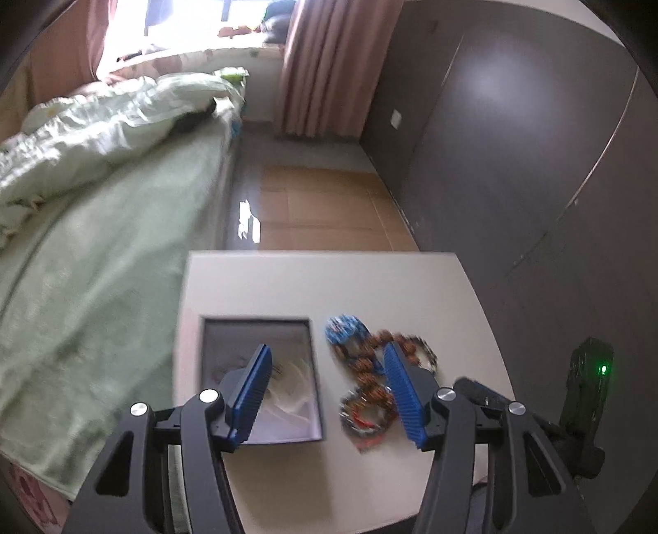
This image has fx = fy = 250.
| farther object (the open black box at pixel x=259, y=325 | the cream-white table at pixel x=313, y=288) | cream-white table |
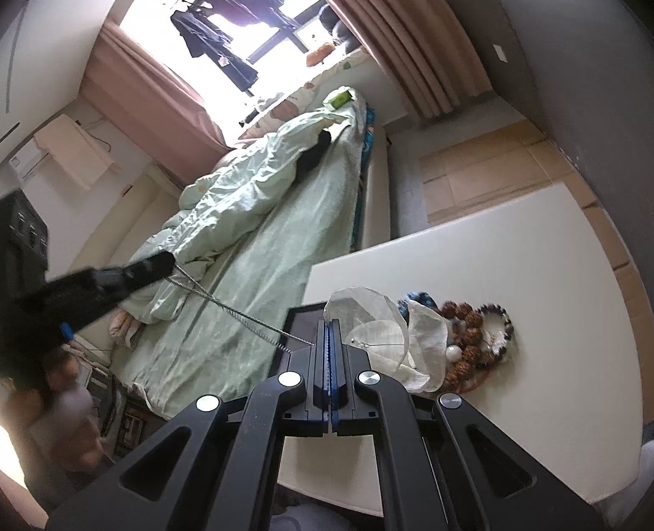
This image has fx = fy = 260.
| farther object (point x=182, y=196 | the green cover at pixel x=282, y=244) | point x=182, y=196 |
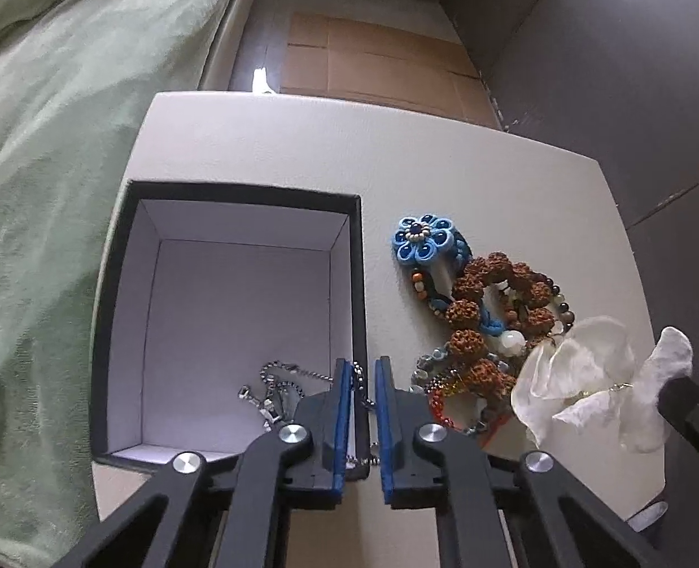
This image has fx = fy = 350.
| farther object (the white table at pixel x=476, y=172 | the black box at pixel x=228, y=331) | white table |
